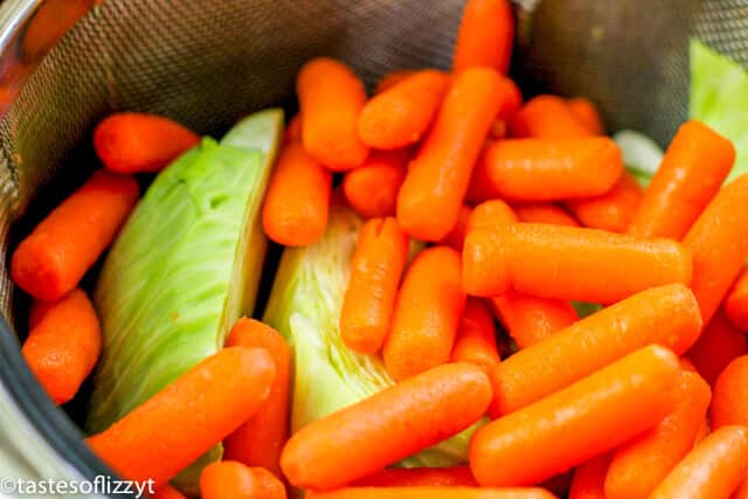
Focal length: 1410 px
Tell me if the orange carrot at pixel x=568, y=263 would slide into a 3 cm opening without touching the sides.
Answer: Yes.
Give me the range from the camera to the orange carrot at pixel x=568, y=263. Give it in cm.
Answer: Estimated at 34.9 cm.
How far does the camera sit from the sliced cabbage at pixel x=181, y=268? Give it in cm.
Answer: Depth: 37.0 cm.
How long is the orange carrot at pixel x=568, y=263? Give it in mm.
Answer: I'd put the orange carrot at pixel x=568, y=263 at 56 mm.
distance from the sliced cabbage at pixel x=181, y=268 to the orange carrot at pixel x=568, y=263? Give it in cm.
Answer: About 10.1 cm.
